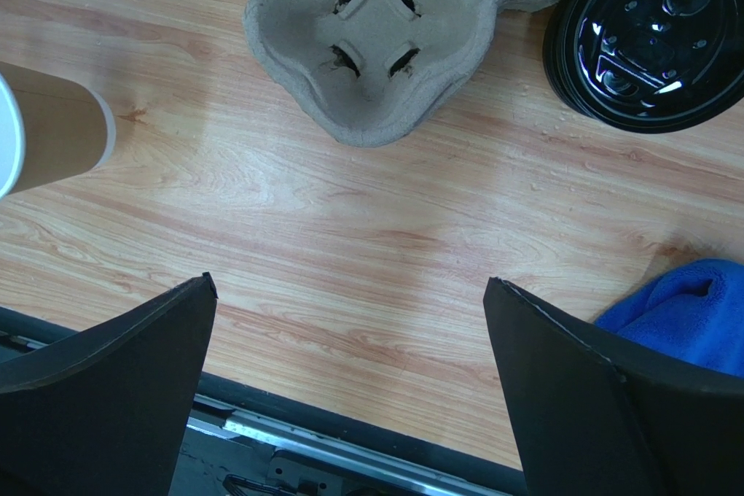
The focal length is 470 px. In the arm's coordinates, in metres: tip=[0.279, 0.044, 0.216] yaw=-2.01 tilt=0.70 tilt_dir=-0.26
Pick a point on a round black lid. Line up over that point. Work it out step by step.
Round black lid: at (662, 39)
Spot straight below the gripper: (394, 200)
Error right in the picture ≈ 0.137 m
Error up in the picture ≈ 0.092 m
Picture right, in the arm's axes = (cos(yaw), sin(yaw)) = (cos(-2.01), sin(-2.01)) = (-0.425, -0.905)
Picture up, in the arm's axes = (-sin(yaw), cos(yaw)) = (0.905, -0.425)
Move = error right * picture right + error up * picture up = 0.137 * (-0.425, -0.905) + 0.092 * (0.905, -0.425) = (0.025, -0.163) m
Goal = tip + move = (0.279, 0.044) + (0.025, -0.163) = (0.304, -0.119) m
Distance to move = sqrt(0.025^2 + (-0.163)^2) = 0.165 m
Lined up before the move (within 0.02 m)? 0.165 >= 0.02, so no
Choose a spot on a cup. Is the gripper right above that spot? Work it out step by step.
Cup: at (1, 128)
Spot straight below the gripper: (394, 200)
Error right in the picture ≈ -0.210 m
Error up in the picture ≈ 0.055 m
Picture right, in the arm's axes = (cos(yaw), sin(yaw)) = (cos(-2.01), sin(-2.01)) = (-0.425, -0.905)
Picture up, in the arm's axes = (-sin(yaw), cos(yaw)) = (0.905, -0.425)
Move = error right * picture right + error up * picture up = -0.210 * (-0.425, -0.905) + 0.055 * (0.905, -0.425) = (0.139, 0.167) m
Goal = tip + move = (0.279, 0.044) + (0.139, 0.167) = (0.418, 0.211) m
Distance to move = sqrt(0.139^2 + 0.167^2) = 0.217 m
Lined up (within 0.02 m)? 0.217 >= 0.02, so no
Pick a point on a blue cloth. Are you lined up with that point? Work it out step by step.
Blue cloth: at (714, 314)
Spot straight below the gripper: (394, 200)
Error right in the picture ≈ 0.192 m
Error up in the picture ≈ -0.058 m
Picture right, in the arm's axes = (cos(yaw), sin(yaw)) = (cos(-2.01), sin(-2.01)) = (-0.425, -0.905)
Picture up, in the arm's axes = (-sin(yaw), cos(yaw)) = (0.905, -0.425)
Move = error right * picture right + error up * picture up = 0.192 * (-0.425, -0.905) + (-0.058) * (0.905, -0.425) = (-0.134, -0.149) m
Goal = tip + move = (0.279, 0.044) + (-0.134, -0.149) = (0.145, -0.105) m
Distance to move = sqrt((-0.134)^2 + (-0.149)^2) = 0.200 m
Lined up (within 0.02 m)? 0.200 >= 0.02, so no
